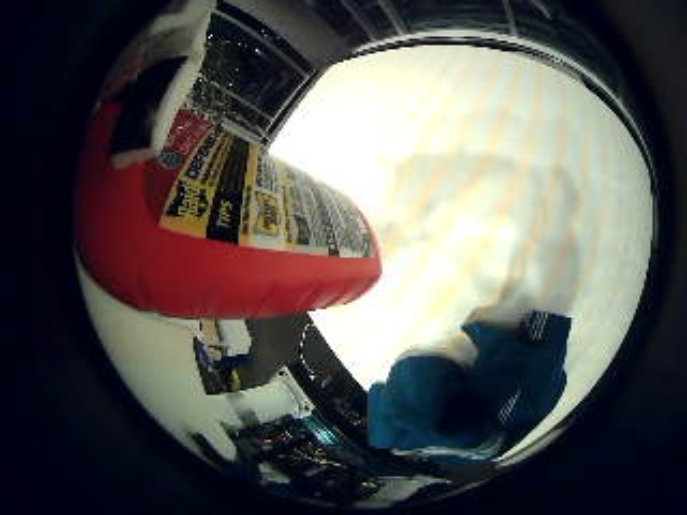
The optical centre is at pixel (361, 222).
The distance between the camera and point 383,202 comes out to 33 cm.
The range from the camera to point 460,127 is 28 cm.
Point 441,292 sits 22 cm from the camera.
